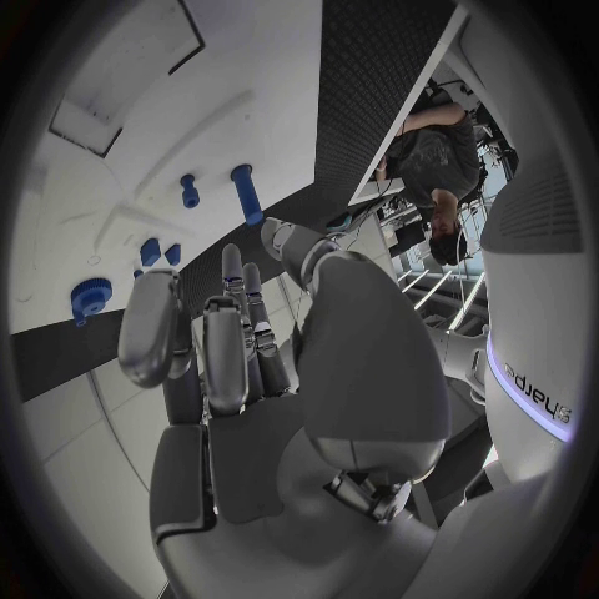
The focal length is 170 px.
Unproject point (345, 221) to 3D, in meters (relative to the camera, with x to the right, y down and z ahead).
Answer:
(0.171, -0.215, 0.542)

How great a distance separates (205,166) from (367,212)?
635 millimetres

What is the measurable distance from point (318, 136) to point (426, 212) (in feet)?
3.770

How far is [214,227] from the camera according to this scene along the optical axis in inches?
8.24

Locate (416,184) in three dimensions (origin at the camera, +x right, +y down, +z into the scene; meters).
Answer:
(0.709, -0.544, 0.750)

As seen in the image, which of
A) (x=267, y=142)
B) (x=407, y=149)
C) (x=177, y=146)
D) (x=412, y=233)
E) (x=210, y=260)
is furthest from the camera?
(x=412, y=233)

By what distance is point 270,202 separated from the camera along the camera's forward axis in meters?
0.234

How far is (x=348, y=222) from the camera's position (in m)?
0.546

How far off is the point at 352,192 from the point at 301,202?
16.9cm

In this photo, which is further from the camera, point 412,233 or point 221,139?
point 412,233

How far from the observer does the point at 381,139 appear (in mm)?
193

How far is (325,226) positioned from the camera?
57.5 centimetres

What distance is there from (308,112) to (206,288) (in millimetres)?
455

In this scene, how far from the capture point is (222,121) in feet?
0.279

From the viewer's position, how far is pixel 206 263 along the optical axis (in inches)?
12.21

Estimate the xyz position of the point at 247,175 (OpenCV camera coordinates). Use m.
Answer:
(-0.043, -0.090, 0.133)

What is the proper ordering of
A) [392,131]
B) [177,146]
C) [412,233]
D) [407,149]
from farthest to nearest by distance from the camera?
1. [412,233]
2. [407,149]
3. [392,131]
4. [177,146]

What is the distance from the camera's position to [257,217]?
0.458ft

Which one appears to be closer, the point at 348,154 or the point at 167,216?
the point at 167,216

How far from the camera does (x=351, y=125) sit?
0.151m

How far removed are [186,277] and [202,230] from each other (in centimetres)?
15.5

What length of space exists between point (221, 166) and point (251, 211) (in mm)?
44

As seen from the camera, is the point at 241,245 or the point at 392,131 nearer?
the point at 392,131
